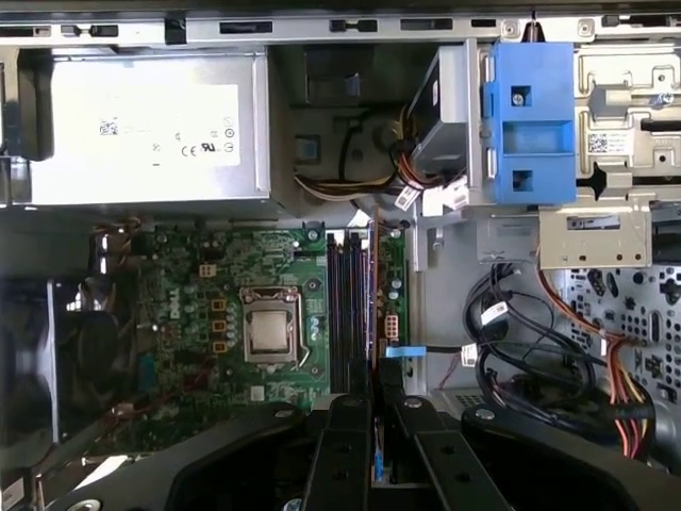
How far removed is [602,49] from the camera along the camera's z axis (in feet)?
0.721

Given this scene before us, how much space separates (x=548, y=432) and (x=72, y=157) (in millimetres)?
248

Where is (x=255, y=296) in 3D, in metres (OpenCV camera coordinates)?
(-0.074, 0.031, 0.364)

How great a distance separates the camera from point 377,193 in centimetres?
36.7

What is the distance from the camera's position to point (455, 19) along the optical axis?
0.213 meters

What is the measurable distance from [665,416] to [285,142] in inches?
12.25

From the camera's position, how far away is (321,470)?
0.082 meters

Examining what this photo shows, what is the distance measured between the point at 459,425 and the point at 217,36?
21.0 cm

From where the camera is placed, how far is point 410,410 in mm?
114

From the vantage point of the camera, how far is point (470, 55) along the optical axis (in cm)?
21.5

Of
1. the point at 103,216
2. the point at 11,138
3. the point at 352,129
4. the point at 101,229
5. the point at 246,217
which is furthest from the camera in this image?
the point at 352,129

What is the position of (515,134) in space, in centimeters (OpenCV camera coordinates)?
(9.1, -6.5, 21.8)

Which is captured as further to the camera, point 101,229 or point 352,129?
point 352,129

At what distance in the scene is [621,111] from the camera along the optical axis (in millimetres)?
220

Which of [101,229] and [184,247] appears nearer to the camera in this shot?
[101,229]

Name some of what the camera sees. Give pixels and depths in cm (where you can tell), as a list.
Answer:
- blue-tagged cable [403,349]
- blue drive bracket [531,124]: 21.5 cm
- CPU socket [268,330]: 36.4 cm

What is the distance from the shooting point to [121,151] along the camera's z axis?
0.731ft

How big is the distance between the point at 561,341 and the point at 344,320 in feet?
0.580
